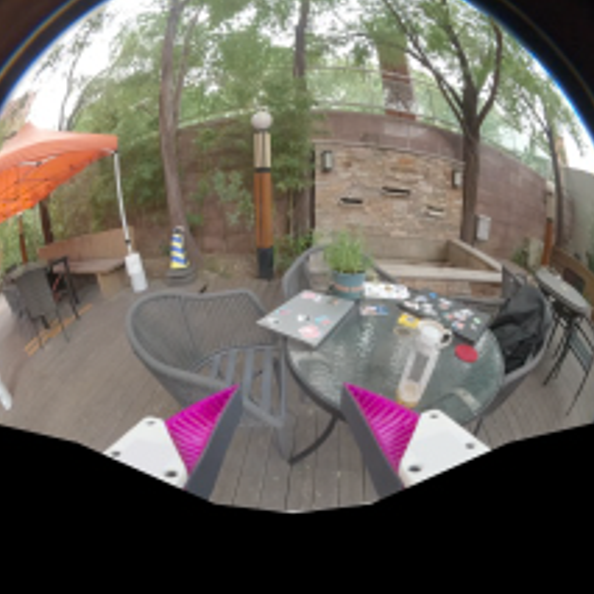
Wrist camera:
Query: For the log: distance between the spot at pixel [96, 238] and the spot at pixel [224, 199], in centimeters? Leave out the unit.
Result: 217.7
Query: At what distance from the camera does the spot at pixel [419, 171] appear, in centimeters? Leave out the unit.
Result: 317.5
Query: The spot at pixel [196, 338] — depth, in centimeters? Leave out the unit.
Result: 105.6
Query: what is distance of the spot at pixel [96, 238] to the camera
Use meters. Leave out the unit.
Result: 2.601
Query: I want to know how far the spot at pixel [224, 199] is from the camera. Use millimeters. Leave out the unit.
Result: 2574
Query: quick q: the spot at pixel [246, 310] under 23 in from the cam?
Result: Nope
